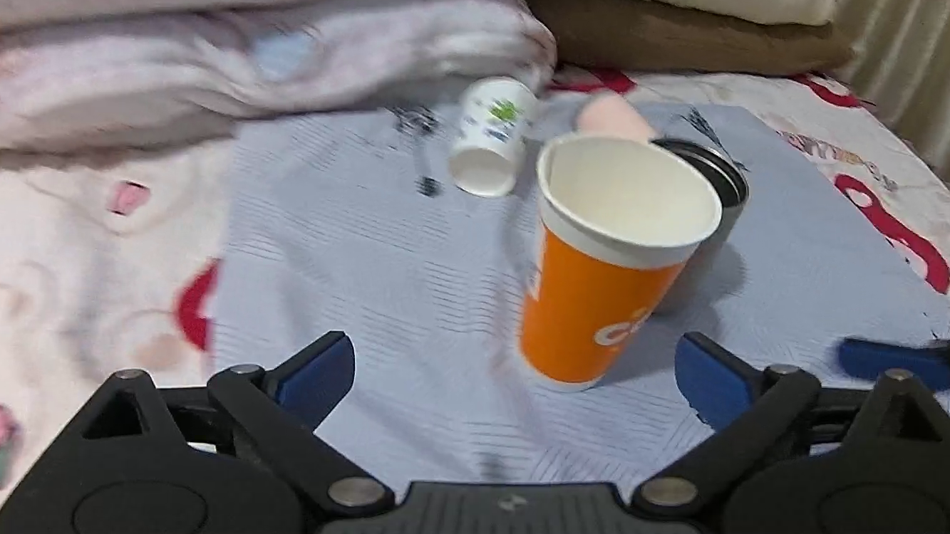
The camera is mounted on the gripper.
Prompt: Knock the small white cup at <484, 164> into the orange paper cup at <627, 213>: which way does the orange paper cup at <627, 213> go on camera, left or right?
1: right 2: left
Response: 1

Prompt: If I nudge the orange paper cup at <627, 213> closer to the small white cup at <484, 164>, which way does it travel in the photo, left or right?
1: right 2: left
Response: 2

